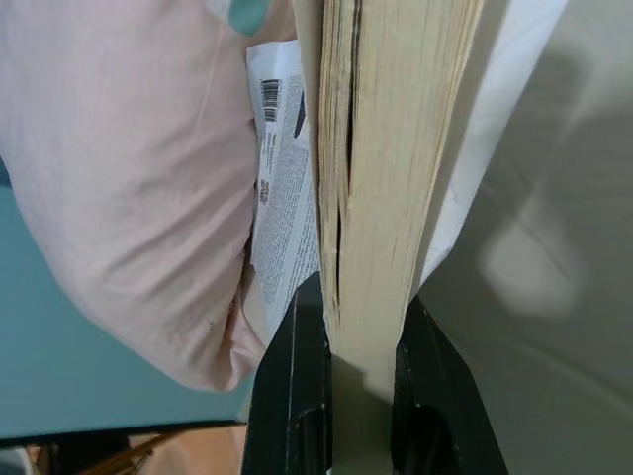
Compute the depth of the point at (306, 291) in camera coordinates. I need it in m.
0.085
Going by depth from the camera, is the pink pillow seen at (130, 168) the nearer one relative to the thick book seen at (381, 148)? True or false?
false
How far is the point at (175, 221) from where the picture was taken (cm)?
25.5
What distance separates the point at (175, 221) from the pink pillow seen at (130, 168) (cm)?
4.2
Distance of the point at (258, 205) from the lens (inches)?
10.3
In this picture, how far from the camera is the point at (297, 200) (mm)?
182
